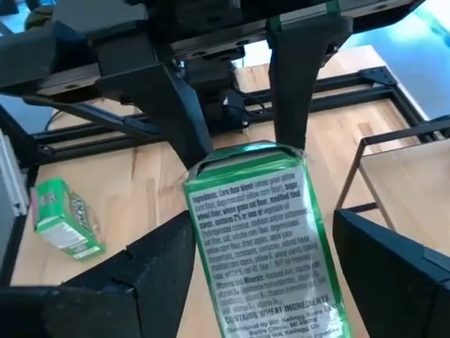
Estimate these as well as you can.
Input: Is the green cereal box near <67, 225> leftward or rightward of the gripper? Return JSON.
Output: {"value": "left"}
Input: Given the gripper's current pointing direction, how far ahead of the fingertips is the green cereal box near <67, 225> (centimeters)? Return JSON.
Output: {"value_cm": 24.6}
